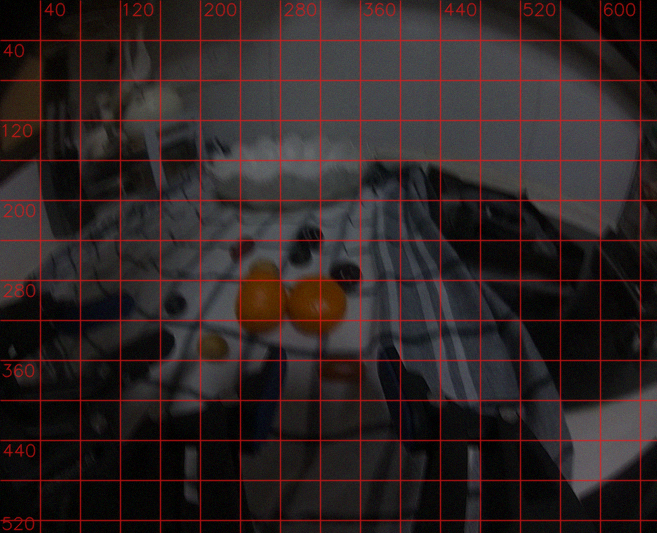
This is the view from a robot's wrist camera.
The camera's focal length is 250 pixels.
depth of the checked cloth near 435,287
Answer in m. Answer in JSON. {"estimate_m": 0.201}
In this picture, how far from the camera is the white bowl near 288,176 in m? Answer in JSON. {"estimate_m": 0.270}
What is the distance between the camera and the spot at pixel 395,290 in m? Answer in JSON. {"estimate_m": 0.203}
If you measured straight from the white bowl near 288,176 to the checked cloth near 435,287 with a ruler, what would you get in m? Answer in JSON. {"estimate_m": 0.199}
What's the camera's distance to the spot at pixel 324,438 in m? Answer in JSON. {"estimate_m": 0.127}
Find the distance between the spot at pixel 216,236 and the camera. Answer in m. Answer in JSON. {"estimate_m": 0.294}
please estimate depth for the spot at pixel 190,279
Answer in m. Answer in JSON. {"estimate_m": 0.234}
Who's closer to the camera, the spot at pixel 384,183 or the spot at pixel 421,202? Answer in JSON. {"estimate": "spot at pixel 421,202"}
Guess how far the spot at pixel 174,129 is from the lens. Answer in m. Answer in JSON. {"estimate_m": 0.393}
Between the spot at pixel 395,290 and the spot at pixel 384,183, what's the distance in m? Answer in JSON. {"estimate_m": 0.281}
